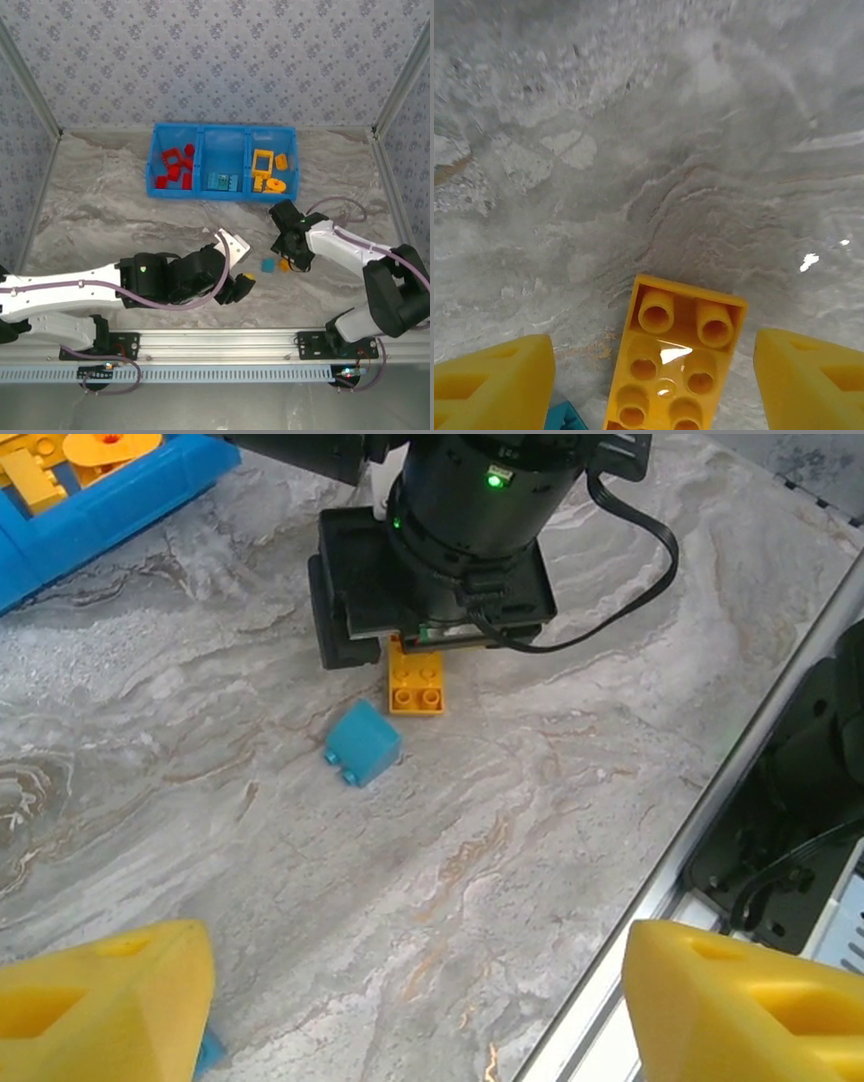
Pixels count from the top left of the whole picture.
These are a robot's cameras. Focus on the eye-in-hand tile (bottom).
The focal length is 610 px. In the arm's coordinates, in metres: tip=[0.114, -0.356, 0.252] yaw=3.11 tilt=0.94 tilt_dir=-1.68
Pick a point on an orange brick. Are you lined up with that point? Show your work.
Orange brick: at (416, 677)
Going straight down, the gripper lands at: (371, 1019)
Gap right in the image ~ 0.019 m
Gap up in the image ~ 0.182 m
Image right, in the arm's axes = (cos(yaw), sin(yaw)) = (cos(3.11), sin(3.11)) = (-1.000, 0.032)
Image up, in the arm's axes = (-sin(yaw), cos(yaw)) = (-0.032, -1.000)
Move = gap right * image right + gap up * image up = 0.019 * (-1.000, 0.032) + 0.182 * (-0.032, -1.000) = (-0.025, -0.181) m
New position = tip + move = (0.114, -0.356) + (-0.025, -0.181) = (0.089, -0.537) m
Distance to move = sqrt((-0.025)**2 + (-0.181)**2) = 0.183 m
Lined up (within 0.02 m)? 0.183 >= 0.02, so no
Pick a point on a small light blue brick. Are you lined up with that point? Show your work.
Small light blue brick: at (363, 741)
Going straight down, the gripper lands at: (371, 1019)
Gap right in the image ~ -0.010 m
Gap up in the image ~ 0.136 m
Image right, in the arm's axes = (cos(yaw), sin(yaw)) = (cos(3.11), sin(3.11)) = (-1.000, 0.032)
Image up, in the arm's axes = (-sin(yaw), cos(yaw)) = (-0.032, -1.000)
Move = gap right * image right + gap up * image up = -0.010 * (-1.000, 0.032) + 0.136 * (-0.032, -1.000) = (0.006, -0.136) m
New position = tip + move = (0.114, -0.356) + (0.006, -0.136) = (0.120, -0.492) m
Distance to move = sqrt(0.006**2 + (-0.136)**2) = 0.136 m
Lined up (within 0.02 m)? 0.136 >= 0.02, so no
